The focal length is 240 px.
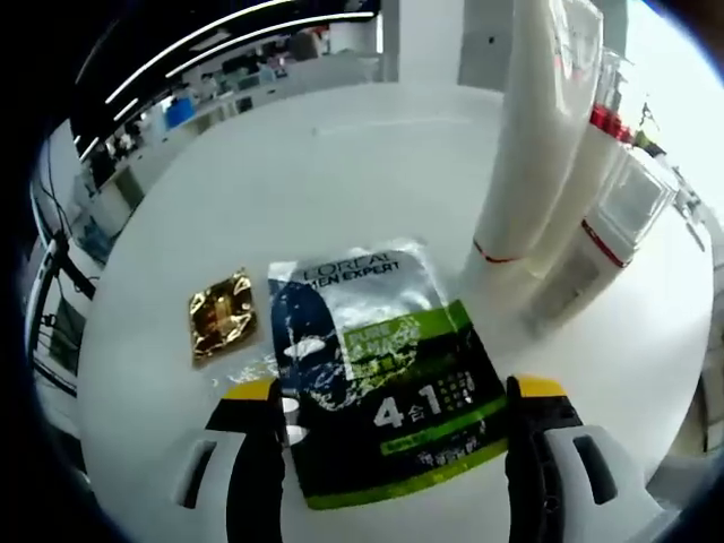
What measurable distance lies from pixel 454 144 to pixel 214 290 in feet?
1.111

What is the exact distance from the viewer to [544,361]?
120 millimetres

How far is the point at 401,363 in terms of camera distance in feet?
0.409

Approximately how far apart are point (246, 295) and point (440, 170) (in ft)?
0.754

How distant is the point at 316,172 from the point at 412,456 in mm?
278

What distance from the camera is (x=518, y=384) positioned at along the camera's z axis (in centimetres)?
8.8

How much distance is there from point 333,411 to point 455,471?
0.235 ft

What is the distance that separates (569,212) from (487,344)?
0.094 metres

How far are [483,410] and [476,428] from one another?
11mm

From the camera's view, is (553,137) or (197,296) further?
(197,296)

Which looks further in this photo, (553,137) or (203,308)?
(203,308)

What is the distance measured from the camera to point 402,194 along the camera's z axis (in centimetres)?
21.7

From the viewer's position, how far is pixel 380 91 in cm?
56.6

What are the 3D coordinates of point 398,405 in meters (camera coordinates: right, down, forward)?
(0.007, 0.065, 0.111)

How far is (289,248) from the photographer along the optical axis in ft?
0.591

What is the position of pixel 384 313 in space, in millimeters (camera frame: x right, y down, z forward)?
(-1, 21, 142)

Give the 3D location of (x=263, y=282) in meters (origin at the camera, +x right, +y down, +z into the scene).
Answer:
(-0.090, 0.003, 0.161)

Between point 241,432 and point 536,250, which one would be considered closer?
point 241,432

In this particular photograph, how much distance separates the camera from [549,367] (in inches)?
4.62

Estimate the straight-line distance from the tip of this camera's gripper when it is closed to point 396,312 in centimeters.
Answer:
3.6

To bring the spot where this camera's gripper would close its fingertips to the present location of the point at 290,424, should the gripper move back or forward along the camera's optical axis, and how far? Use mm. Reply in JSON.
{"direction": "back", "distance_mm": 20}

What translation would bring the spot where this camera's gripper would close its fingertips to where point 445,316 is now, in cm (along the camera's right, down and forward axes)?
(3.8, -2.8, 1.6)

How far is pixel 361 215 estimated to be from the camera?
199mm

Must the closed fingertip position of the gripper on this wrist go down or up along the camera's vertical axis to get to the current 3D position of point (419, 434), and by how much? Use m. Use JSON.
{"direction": "down", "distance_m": 0.028}

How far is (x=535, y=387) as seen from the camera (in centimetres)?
8.2

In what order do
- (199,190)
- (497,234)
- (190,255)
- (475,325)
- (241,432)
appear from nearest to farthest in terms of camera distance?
(241,432)
(497,234)
(475,325)
(190,255)
(199,190)

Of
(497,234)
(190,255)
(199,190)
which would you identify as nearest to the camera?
(497,234)
